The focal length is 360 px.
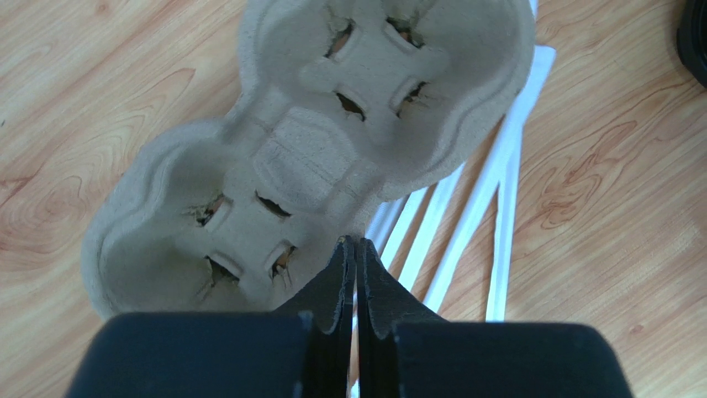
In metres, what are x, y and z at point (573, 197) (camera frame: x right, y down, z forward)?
(0.131, -0.003, 0.217)

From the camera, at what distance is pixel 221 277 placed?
192 millimetres

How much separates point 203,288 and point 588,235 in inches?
8.99

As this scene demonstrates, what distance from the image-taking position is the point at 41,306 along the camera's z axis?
0.209 meters

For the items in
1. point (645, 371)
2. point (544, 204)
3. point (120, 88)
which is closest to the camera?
point (120, 88)

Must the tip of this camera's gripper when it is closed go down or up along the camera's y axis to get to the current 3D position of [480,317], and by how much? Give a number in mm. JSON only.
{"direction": "down", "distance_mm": 54}

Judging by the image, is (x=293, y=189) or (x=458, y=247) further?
(x=458, y=247)

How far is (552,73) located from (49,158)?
0.288 metres

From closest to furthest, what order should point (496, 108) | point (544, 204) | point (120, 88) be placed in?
1. point (496, 108)
2. point (120, 88)
3. point (544, 204)

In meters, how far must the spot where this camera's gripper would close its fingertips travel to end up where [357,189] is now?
0.025

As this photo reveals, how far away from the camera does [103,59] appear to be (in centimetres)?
19.1

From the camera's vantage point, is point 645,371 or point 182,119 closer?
point 182,119

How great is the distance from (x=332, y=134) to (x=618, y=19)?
18.4 centimetres

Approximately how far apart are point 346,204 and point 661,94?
20.5 cm

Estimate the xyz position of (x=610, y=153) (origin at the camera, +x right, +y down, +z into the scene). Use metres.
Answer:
(0.152, -0.029, 0.215)

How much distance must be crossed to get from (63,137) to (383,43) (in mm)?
182

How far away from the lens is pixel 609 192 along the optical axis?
8.60 inches

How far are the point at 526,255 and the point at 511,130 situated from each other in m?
0.077

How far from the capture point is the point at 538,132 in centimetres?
21.0

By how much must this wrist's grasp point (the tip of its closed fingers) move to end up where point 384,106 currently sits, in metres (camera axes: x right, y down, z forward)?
(0.014, -0.068, 0.034)

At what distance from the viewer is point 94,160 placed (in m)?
0.198

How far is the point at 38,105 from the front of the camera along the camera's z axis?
19.2 centimetres

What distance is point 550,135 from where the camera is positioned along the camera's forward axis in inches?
8.30

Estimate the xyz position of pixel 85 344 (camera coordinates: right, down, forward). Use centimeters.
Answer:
(-16.5, 8.5, 21.4)

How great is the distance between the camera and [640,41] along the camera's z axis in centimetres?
20.6

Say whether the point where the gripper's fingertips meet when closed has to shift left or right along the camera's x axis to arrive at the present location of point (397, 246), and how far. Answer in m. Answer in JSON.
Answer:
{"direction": "right", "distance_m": 0.024}
